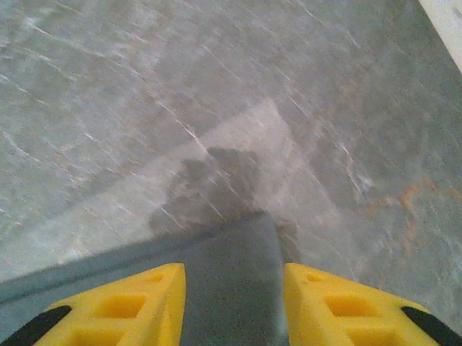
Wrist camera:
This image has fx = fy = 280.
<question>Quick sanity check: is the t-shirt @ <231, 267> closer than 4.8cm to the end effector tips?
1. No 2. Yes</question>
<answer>2</answer>
